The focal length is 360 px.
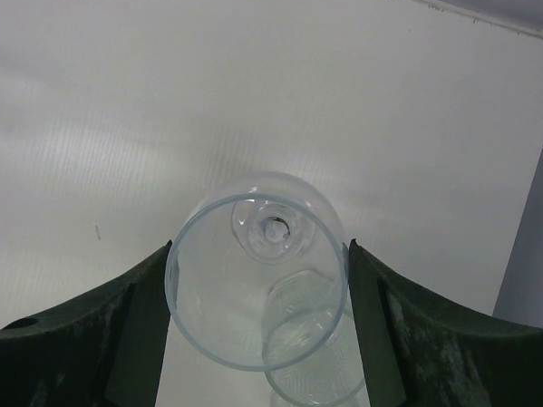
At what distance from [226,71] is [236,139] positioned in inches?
2.32

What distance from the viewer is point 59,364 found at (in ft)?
0.219

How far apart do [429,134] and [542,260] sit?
154 millimetres

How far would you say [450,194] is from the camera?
1.062 ft

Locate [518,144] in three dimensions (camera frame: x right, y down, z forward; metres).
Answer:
(0.230, -0.055, 0.323)

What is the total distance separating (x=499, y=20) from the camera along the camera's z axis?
0.315 m

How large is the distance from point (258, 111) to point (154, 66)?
9.6cm

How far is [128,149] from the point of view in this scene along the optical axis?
0.310 meters

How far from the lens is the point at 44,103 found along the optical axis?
30.4cm

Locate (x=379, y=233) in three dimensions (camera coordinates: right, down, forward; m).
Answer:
(0.099, 0.027, 0.323)

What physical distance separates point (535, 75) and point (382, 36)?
0.484 feet

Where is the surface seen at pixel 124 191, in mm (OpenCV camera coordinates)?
(-128, -10, 312)

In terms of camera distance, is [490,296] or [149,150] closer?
[149,150]

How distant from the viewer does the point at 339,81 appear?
0.313m

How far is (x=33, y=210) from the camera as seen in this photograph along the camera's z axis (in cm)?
31.0

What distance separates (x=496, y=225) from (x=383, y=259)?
11.3 cm

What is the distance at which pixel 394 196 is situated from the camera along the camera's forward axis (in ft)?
1.055

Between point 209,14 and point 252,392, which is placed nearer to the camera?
point 209,14

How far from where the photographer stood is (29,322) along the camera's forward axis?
77mm
